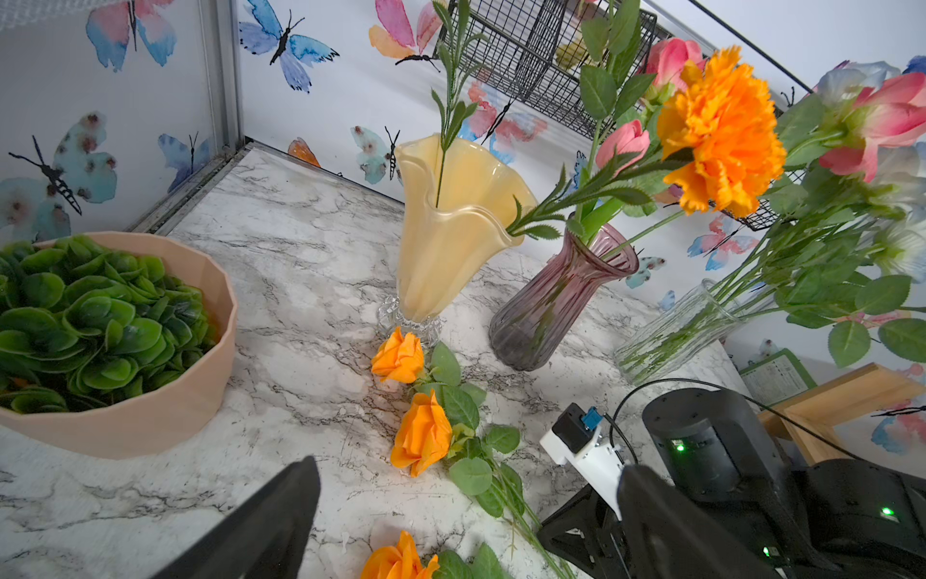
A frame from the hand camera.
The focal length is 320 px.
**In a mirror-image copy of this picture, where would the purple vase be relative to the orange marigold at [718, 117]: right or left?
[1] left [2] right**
2

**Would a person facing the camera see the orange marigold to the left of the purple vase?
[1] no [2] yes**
2

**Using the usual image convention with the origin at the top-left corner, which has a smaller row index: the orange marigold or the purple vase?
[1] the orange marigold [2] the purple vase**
1

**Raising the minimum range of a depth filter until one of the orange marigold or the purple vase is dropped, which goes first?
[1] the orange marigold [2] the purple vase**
1

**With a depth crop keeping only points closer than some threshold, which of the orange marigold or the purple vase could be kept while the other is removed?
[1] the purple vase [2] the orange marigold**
2

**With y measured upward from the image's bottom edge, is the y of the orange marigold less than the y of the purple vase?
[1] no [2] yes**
1

